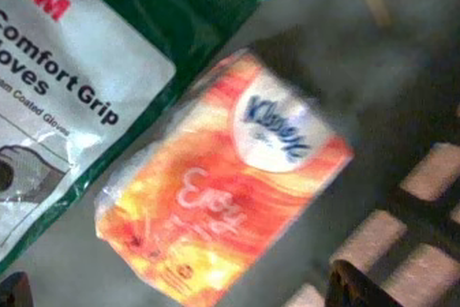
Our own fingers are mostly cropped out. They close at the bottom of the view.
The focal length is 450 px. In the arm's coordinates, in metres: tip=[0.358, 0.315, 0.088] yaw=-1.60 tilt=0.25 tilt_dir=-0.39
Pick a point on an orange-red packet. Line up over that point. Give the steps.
Orange-red packet: at (247, 157)
Going straight down, the gripper lands at: (153, 215)
Gap right in the image ≈ 0.028 m
Gap up in the image ≈ 0.019 m
Image right, in the arm's axes = (cos(yaw), sin(yaw)) = (cos(-1.60), sin(-1.60)) = (-0.029, -1.000)
Image up, in the arm's axes = (-sin(yaw), cos(yaw)) = (1.000, -0.029)
Move = gap right * image right + gap up * image up = 0.028 * (-0.029, -1.000) + 0.019 * (1.000, -0.029) = (0.018, -0.029) m
New position = tip + move = (0.358, 0.315) + (0.018, -0.029) = (0.376, 0.286) m
Length of the move = sqrt(0.018^2 + (-0.029)^2) = 0.034 m
Lined up already (within 0.02 m)? 0.034 >= 0.02, so no
